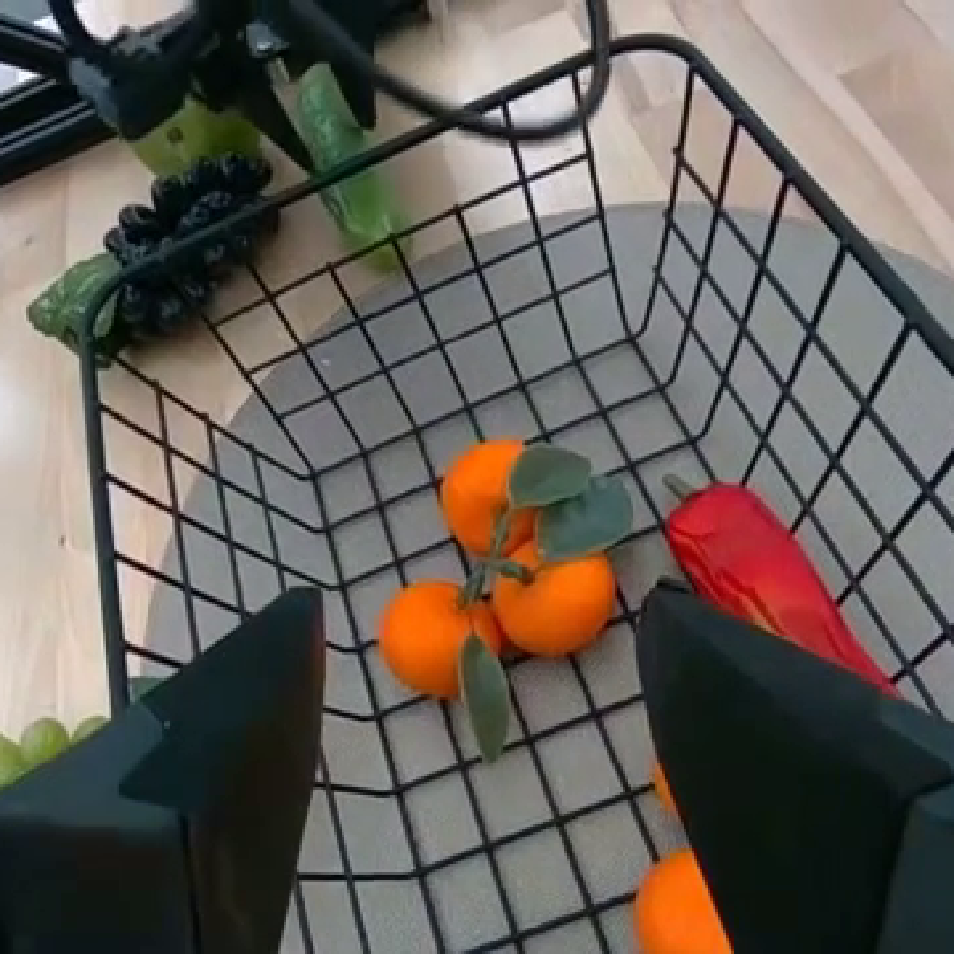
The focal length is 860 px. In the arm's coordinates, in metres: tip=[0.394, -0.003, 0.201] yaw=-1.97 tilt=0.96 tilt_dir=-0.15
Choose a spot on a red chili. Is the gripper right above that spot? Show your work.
Red chili: at (743, 557)
Spot straight below the gripper: (654, 857)
Gap right in the picture ≈ 0.043 m
Gap up in the picture ≈ 0.082 m
Picture right, in the arm's axes = (cos(yaw), sin(yaw)) = (cos(-1.97), sin(-1.97)) = (-0.389, -0.921)
Picture up, in the arm's axes = (-sin(yaw), cos(yaw)) = (0.921, -0.389)
Move = gap right × picture right + gap up × picture up = 0.043 × (-0.389, -0.921) + 0.082 × (0.921, -0.389) = (0.059, -0.072) m
New position = tip + move = (0.394, -0.003) + (0.059, -0.072) = (0.453, -0.075) m
Length of the move = √(0.059² + (-0.072)²) = 0.093 m
Lined up (within 0.02 m)? 0.093 ≥ 0.02, so no
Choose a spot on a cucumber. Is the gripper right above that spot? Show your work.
Cucumber: at (343, 133)
Spot straight below the gripper: (654, 857)
Gap right in the picture ≈ -0.112 m
Gap up in the picture ≈ 0.362 m
Picture right, in the arm's axes = (cos(yaw), sin(yaw)) = (cos(-1.97), sin(-1.97)) = (-0.389, -0.921)
Picture up, in the arm's axes = (-sin(yaw), cos(yaw)) = (0.921, -0.389)
Move = gap right × picture right + gap up × picture up = -0.112 × (-0.389, -0.921) + 0.362 × (0.921, -0.389) = (0.377, -0.038) m
New position = tip + move = (0.394, -0.003) + (0.377, -0.038) = (0.771, -0.041) m
Length of the move = √(0.377² + (-0.038)²) = 0.379 m
Lined up (within 0.02 m)? 0.379 ≥ 0.02, so no
